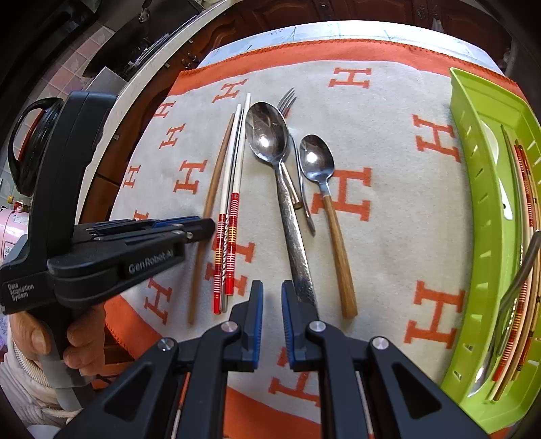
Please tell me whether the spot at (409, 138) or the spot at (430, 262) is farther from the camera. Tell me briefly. The spot at (409, 138) is the farther one.
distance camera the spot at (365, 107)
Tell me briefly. About 6.0 inches.
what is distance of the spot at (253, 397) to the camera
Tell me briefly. It's roughly 5.1 inches from the lens.
